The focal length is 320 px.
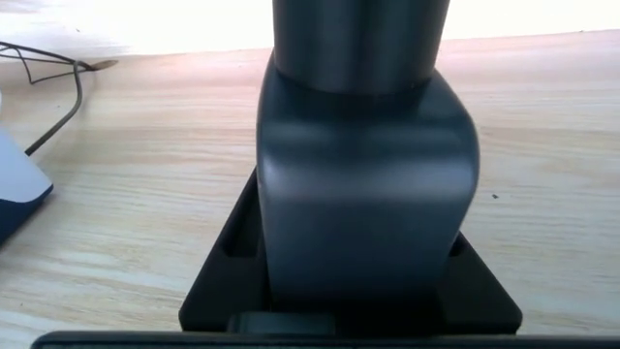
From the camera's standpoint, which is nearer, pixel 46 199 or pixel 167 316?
pixel 167 316

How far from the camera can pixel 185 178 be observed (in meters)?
0.259

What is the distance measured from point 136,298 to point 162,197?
0.087 m

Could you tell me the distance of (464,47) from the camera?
37.9 centimetres

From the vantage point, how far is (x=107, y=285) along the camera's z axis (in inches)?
7.21

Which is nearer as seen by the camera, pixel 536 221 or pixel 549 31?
pixel 536 221

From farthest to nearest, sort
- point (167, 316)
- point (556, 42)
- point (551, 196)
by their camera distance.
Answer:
point (556, 42) → point (551, 196) → point (167, 316)

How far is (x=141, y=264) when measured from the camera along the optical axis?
19.4 centimetres

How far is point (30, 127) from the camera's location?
0.360 metres

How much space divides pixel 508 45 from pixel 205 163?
1.182 feet

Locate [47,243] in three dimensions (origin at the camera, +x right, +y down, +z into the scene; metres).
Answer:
(-0.176, 0.046, 0.212)

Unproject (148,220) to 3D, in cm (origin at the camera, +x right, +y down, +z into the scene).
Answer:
(-11.4, 3.2, 22.4)

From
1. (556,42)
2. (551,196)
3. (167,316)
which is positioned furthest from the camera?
(556,42)

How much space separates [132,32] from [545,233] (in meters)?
0.583

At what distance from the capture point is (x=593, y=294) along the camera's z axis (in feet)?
0.518

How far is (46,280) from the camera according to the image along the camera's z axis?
0.618ft

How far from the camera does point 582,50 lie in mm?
335

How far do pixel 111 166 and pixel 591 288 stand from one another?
34.3 centimetres

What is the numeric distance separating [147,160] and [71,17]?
1.321ft

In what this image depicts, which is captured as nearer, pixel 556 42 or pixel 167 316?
pixel 167 316

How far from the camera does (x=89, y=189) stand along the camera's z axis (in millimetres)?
255

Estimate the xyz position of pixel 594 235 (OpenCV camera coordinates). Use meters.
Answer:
(0.166, 0.035, 0.185)

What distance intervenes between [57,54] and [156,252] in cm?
50.1
